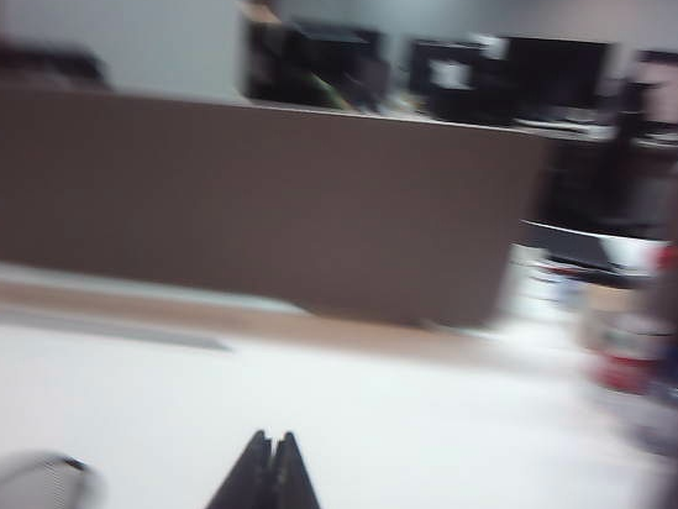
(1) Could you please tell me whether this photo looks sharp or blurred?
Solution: Blurred, as if by motion
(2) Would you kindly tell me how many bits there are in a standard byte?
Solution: Eight bits
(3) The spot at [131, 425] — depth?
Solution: 65.0 cm
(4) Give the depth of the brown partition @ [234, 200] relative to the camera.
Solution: 87.3 cm
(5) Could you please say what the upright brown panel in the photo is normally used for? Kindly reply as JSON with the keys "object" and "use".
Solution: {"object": "upright brown panel", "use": "separating desks or workspaces"}
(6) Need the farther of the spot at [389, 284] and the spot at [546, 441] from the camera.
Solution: the spot at [389, 284]
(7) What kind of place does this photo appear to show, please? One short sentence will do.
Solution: It appears to be an office with desks.
